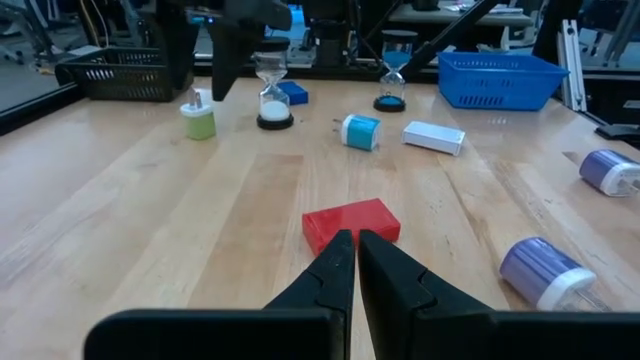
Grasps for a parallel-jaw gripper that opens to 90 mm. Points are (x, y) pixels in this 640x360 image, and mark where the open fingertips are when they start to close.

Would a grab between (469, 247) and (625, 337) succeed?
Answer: Yes

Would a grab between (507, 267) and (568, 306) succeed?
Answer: No

